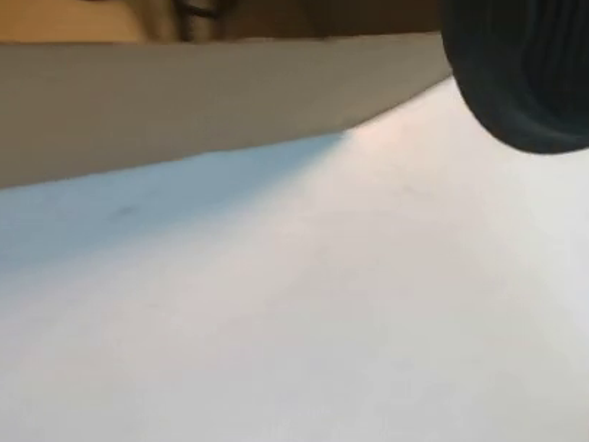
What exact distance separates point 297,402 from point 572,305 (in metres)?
0.266

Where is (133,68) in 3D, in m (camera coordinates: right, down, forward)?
(-0.044, -0.042, 0.242)

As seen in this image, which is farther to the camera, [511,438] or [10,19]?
[511,438]

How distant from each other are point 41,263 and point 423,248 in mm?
233

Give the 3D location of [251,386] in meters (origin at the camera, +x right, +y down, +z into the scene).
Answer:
(-0.019, 0.071, 0.383)

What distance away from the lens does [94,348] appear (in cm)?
33.9

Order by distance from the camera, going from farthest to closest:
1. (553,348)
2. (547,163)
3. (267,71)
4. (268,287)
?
(547,163), (553,348), (268,287), (267,71)

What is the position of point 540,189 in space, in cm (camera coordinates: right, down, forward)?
(17.2, -2.2, 60.7)

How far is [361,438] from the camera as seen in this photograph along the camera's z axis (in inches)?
16.38

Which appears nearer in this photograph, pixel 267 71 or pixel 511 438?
pixel 267 71

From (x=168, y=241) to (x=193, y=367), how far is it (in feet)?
0.179

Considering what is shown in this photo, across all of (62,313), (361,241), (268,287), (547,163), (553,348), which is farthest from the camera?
(547,163)

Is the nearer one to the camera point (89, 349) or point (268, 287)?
point (89, 349)

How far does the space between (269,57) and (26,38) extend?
13.2 centimetres

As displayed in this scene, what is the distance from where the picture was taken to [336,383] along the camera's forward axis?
41.7 cm

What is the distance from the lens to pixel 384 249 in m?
0.473

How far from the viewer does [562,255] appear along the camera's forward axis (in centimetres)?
59.8

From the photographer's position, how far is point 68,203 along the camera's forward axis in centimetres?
35.2

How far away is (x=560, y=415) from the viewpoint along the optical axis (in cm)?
53.3

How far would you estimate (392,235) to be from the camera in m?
0.483

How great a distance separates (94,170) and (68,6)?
0.249ft

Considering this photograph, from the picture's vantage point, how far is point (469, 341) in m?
0.498

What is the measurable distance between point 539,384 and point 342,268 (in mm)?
165
